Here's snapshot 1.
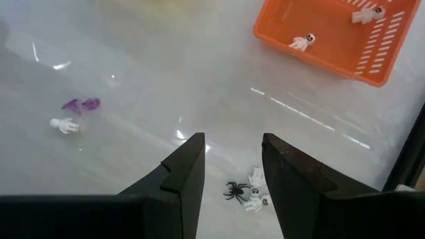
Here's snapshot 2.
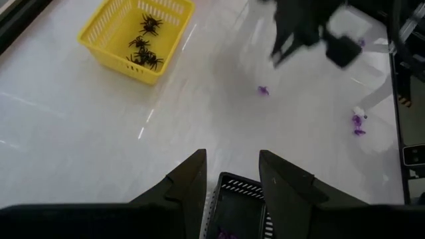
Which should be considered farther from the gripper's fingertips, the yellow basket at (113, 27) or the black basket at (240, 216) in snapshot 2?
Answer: yellow basket
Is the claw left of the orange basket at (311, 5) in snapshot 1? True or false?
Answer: True
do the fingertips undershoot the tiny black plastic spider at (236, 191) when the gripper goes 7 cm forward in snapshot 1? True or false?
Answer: True
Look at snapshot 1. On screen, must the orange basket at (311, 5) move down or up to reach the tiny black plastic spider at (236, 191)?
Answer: down
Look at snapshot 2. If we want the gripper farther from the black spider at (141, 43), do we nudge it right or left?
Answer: right
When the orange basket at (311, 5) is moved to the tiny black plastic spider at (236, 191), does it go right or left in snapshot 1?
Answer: left
